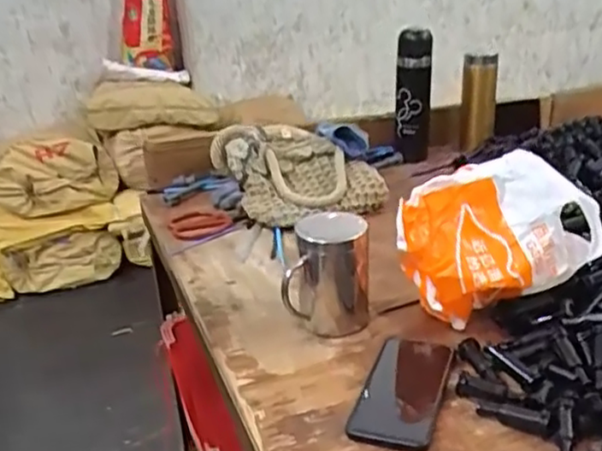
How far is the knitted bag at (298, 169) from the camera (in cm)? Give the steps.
Opposite edges: (216, 171), (374, 167)
Physical size ≈ 25.1 cm
Size in the image = √((374 − 216)² + (171 − 167)²) = 158 px
Focal length ≈ 680 px
Distance from the camera = focal length × physical size / size in the image = 680 × 25.1 / 158 = 108.0 cm
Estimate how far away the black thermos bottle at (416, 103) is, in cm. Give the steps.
Opposite edges: (414, 27), (410, 163)
Physical size ≈ 25.0 cm
Size in the image = √((414 − 410)² + (163 − 27)²) = 136 px
Distance from the camera = focal length × physical size / size in the image = 680 × 25.0 / 136 = 125.0 cm
